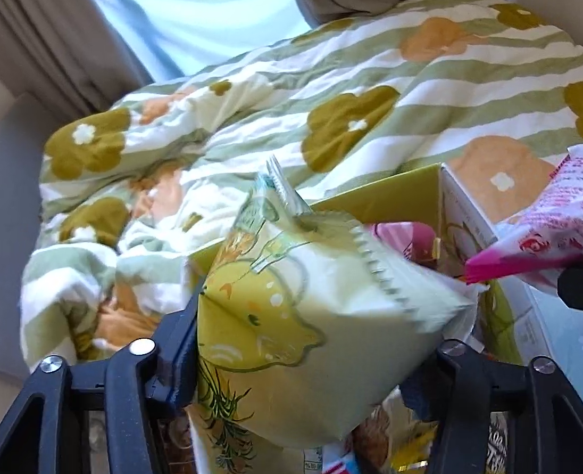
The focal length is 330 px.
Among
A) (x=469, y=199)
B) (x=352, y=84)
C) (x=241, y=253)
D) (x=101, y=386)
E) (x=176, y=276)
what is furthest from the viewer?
(x=352, y=84)

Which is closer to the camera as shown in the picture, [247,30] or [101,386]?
[101,386]

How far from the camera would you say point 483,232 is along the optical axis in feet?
0.749

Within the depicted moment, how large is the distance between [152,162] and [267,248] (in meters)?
0.943

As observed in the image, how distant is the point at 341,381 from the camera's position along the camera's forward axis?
0.071 meters

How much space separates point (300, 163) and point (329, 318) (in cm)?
68.9

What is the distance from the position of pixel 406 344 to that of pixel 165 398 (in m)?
0.058

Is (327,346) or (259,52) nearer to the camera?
(327,346)

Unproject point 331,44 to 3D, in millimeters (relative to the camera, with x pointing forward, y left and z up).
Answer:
(876, -121, 586)

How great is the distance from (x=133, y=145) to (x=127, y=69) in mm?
516

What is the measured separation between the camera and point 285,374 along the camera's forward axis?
0.243 ft

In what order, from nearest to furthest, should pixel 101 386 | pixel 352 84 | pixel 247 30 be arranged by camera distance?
1. pixel 101 386
2. pixel 352 84
3. pixel 247 30

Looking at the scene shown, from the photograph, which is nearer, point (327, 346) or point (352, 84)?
point (327, 346)

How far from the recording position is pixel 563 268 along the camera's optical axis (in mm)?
90

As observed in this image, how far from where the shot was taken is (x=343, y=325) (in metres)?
0.070

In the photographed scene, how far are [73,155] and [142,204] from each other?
28.4 cm

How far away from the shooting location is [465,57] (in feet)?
2.201

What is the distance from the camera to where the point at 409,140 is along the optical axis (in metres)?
0.627

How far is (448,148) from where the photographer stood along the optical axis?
61.7 cm

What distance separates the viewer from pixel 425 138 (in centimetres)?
63.8

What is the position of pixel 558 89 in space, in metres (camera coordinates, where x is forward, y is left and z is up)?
(0.563, -0.686, 0.353)

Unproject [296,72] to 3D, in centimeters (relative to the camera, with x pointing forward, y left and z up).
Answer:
(90.1, -1.4, 49.4)

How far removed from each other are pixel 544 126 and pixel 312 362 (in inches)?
31.09
